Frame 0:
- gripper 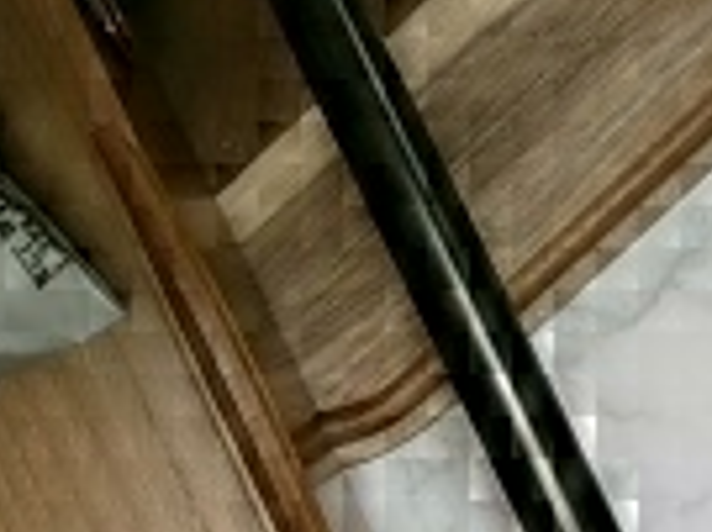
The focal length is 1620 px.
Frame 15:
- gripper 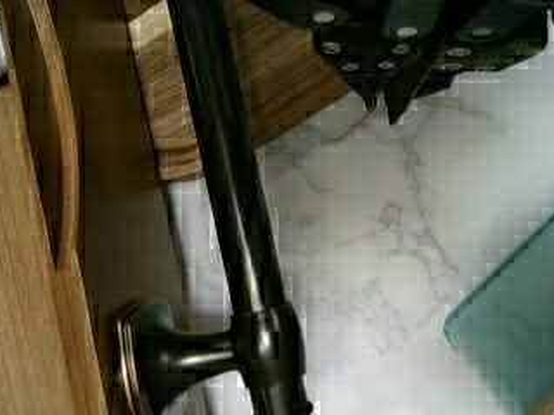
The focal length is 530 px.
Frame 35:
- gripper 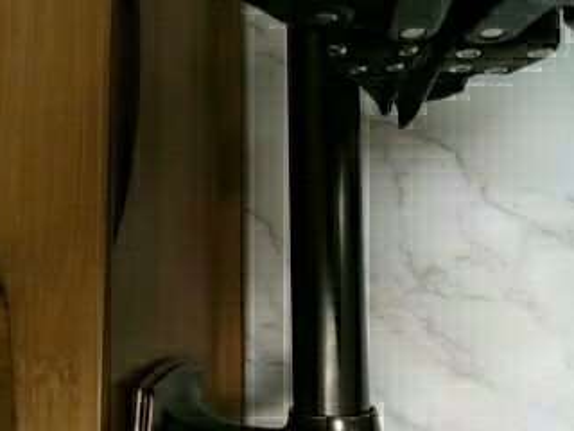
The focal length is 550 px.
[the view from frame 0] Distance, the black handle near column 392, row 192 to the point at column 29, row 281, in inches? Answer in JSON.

{"answer_in": 3.8}

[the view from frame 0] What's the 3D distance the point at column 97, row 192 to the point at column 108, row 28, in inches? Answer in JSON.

{"answer_in": 3.0}

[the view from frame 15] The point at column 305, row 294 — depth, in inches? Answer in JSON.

{"answer_in": 11.3}

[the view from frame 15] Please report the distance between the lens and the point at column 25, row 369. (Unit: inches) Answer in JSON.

{"answer_in": 10.8}

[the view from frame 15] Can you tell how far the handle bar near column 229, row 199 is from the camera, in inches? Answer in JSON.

{"answer_in": 8.2}

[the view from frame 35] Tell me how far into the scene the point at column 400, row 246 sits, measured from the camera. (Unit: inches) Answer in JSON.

{"answer_in": 9.2}

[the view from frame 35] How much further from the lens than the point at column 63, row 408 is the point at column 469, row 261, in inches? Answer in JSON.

{"answer_in": 4.8}

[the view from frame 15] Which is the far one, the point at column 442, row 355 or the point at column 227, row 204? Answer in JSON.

{"answer": "point at column 442, row 355"}

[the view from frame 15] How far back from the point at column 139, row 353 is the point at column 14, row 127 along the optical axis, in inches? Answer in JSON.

{"answer_in": 3.2}

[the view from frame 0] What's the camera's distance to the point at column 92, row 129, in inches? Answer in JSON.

{"answer_in": 14.4}

